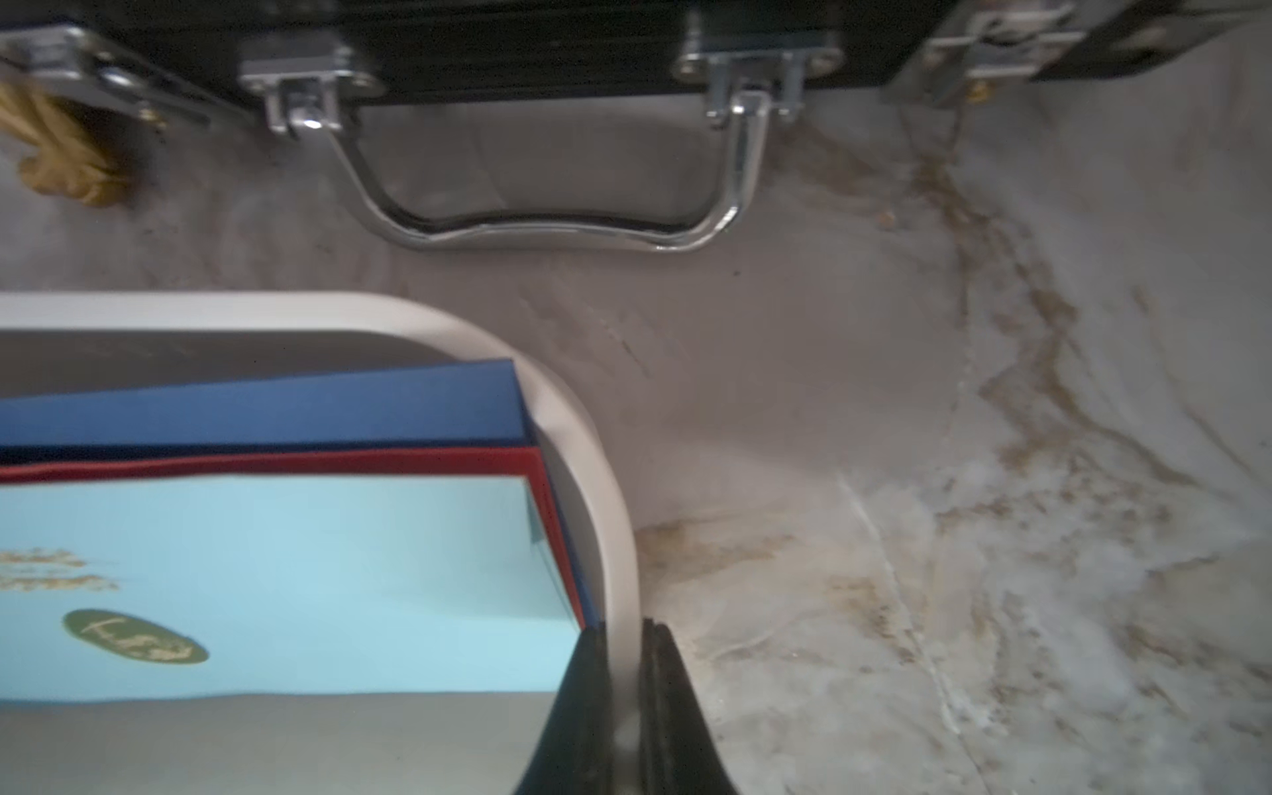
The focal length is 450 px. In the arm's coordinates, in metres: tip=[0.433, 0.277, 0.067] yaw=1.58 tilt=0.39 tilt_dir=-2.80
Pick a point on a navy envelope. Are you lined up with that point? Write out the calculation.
Navy envelope: pixel (275, 409)
Where the gripper would land: (648, 548)
Gap right in the image: about -0.057 m
Gap up in the image: about 0.050 m
Image right, in the arm's axes = (cos(yaw), sin(yaw)) = (cos(1.58), sin(1.58)) = (-0.009, 1.000)
Image up, in the arm's axes = (-sin(yaw), cos(yaw)) = (-1.000, -0.009)
Move = gap right * image right + gap up * image up = -0.057 * (-0.009, 1.000) + 0.050 * (-1.000, -0.009) = (-0.049, -0.057) m
Goal = tip + move = (0.433, 0.277) + (-0.049, -0.057) = (0.384, 0.220) m
Distance to move = sqrt((-0.049)^2 + (-0.057)^2) = 0.075 m
Lined up (within 0.02 m)? 0.075 >= 0.02, so no
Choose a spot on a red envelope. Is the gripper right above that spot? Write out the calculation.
Red envelope: pixel (275, 459)
Where the gripper would land: (648, 548)
Gap right in the image: about -0.061 m
Gap up in the image: about 0.041 m
Image right, in the arm's axes = (cos(yaw), sin(yaw)) = (cos(1.58), sin(1.58)) = (-0.009, 1.000)
Image up, in the arm's axes = (-sin(yaw), cos(yaw)) = (-1.000, -0.009)
Move = gap right * image right + gap up * image up = -0.061 * (-0.009, 1.000) + 0.041 * (-1.000, -0.009) = (-0.040, -0.061) m
Goal = tip + move = (0.433, 0.277) + (-0.040, -0.061) = (0.393, 0.216) m
Distance to move = sqrt((-0.040)^2 + (-0.061)^2) = 0.073 m
Lined up (within 0.02 m)? 0.073 >= 0.02, so no
